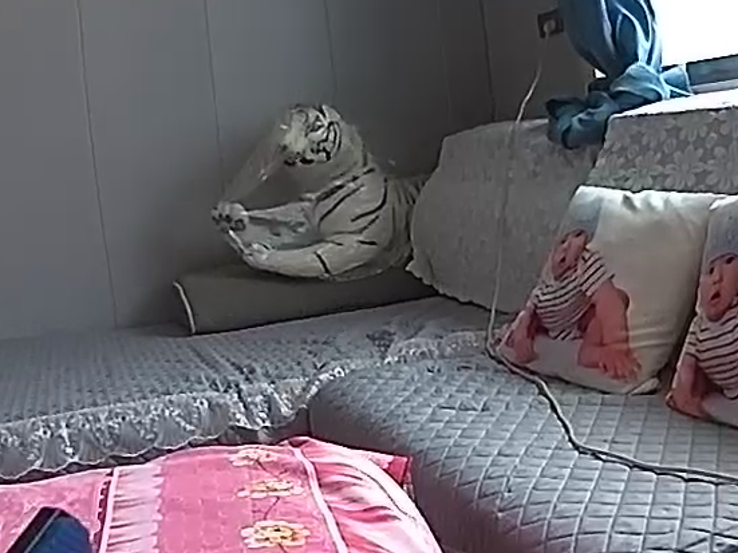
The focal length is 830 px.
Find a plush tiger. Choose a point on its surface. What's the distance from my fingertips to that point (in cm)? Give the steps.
Where the fingertips would meet: at (436, 505), depth ≈ 12.9 cm
Plush tiger: at (330, 214), depth ≈ 238.1 cm
Ahead = object depth - fingertip depth = 238.1 - 12.9 = 225.2 cm
Right of the fingertips ≈ -29.1 cm
Down from the fingertips ≈ -22.1 cm
Total distance = sqrt(ahead^2 + right^2 + down^2) = sqrt(225.2^2 + (-29.1)^2 + (-22.1)^2) = 228.1 cm
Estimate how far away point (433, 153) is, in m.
2.754
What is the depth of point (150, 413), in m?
1.498
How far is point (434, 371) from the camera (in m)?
1.549
